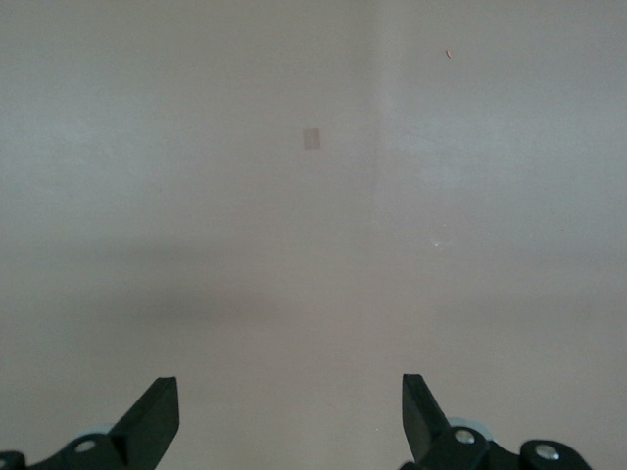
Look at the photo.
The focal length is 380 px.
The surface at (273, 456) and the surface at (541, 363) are 46.4 centimetres apart.
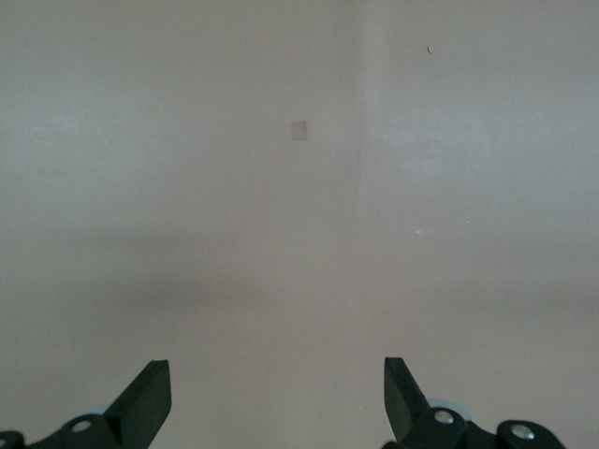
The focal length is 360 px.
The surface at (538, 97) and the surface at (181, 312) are 66.1 centimetres apart.
